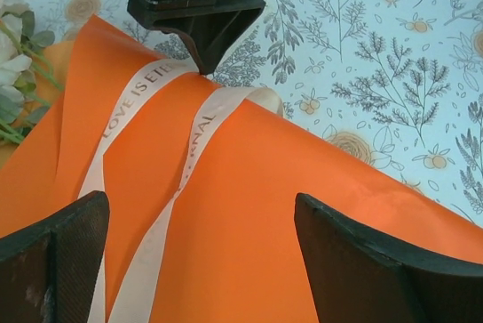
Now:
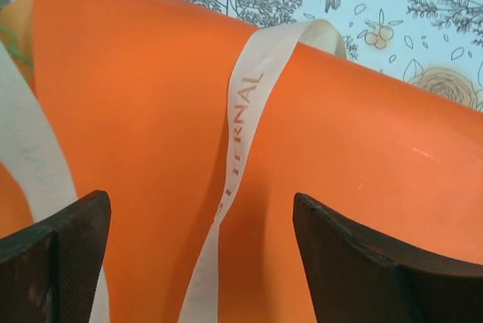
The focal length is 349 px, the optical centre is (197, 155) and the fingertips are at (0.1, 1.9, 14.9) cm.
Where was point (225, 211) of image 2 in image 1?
[174, 198]
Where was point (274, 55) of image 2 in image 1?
[227, 104]
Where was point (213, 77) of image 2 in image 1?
[184, 114]
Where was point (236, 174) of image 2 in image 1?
[186, 178]
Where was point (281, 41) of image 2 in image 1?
[233, 96]
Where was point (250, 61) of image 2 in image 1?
[210, 106]
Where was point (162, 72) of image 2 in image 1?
[151, 105]
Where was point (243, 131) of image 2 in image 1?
[196, 149]
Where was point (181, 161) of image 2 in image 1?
[152, 166]
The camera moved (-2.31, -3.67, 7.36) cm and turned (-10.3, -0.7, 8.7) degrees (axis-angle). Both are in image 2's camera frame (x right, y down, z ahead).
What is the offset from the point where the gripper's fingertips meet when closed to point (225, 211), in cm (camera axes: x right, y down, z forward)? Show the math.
Same point in image 1: (174, 198)
Lens distortion: small
Without the rotation = (174, 198) rotated by (10.3, 0.7, -8.7) degrees = (180, 138)
Disparity in y = 138 - 211 = -73 px
Pixels from centre = 138 - 155 = -17 px
Depth = (focal length * move down - pixels from centre * move ahead) / disparity = (349 * (-3.67) - (-17) * 7.36) / (-73) = (-1280.83 - (-125.12)) / (-73) = -1155.71 / (-73) = 15.8 cm
Right of the camera = (x - centre x) * depth / focal length = (225 - 197) * 15.8 / 349 = 1.3 cm
Down from the camera = (y - centre y) * depth / focal length = (211 - 155) * 15.8 / 349 = 2.5 cm
From the fingertips = (right, down, depth) - fingertips = (1.3, 2.5, 15.8) - (0.1, 1.9, 14.9) = (1.2, 0.6, 0.9) cm
Between the fingers? maybe
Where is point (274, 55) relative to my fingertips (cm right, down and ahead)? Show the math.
Same point in image 1: (227, 104)
Lens distortion: small
Without the rotation = (227, 104) rotated by (10.3, 0.7, -8.7) degrees = (219, 33)
Disparity in x = 219 - 274 = -55 px
Pixels from centre = 219 - 197 = 22 px
Depth = (focal length * move right - pixels from centre * move ahead) / disparity = (349 * (-2.31) - 22 * 7.36) / (-55) = (-806.19 - 161.92) / (-55) = -968.11 / (-55) = 17.6 cm
Right of the camera = (x - centre x) * depth / focal length = (274 - 197) * 17.6 / 349 = 3.9 cm
Down from the camera = (y - centre y) * depth / focal length = (55 - 155) * 17.6 / 349 = -5.0 cm
From the fingertips = (right, down, depth) - fingertips = (3.9, -5.0, 17.6) - (0.1, 1.9, 14.9) = (3.8, -6.9, 2.7) cm
Between the fingers? no
